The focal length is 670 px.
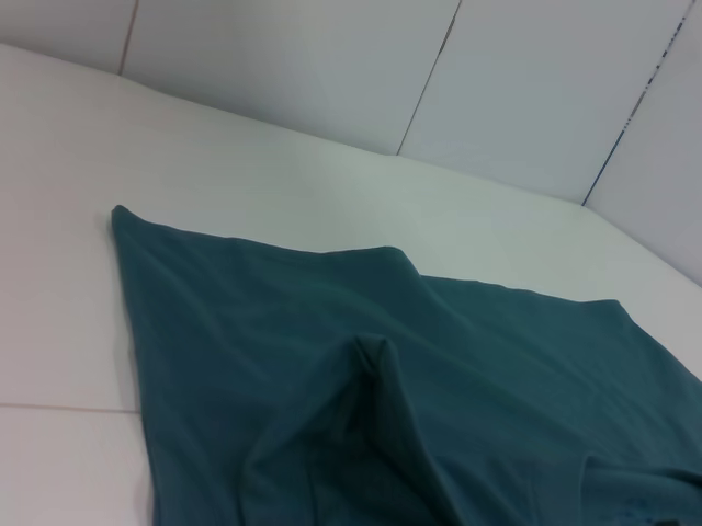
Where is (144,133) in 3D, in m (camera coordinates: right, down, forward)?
(-0.197, -0.134, 0.665)

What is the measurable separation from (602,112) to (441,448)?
847 millimetres

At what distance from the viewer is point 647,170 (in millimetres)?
1061

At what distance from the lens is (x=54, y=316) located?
364 mm

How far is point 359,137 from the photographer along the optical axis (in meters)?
0.934

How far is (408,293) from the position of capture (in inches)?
19.96

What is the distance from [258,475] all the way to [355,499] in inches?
1.92

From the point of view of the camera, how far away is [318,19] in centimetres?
83.7

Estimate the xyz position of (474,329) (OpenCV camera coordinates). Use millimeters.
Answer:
(103, 49, 525)

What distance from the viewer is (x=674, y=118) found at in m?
1.033

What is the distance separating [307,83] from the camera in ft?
2.861

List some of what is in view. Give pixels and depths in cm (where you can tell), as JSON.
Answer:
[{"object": "pale panelled wall", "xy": [330, 66], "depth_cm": 87.1}, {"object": "blue shirt", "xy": [330, 374]}]

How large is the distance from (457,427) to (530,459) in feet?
0.152

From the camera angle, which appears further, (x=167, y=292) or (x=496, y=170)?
(x=496, y=170)

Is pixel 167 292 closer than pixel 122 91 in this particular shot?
Yes

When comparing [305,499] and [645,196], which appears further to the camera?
[645,196]

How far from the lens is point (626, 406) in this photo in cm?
50.3

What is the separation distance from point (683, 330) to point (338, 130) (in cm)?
49.4
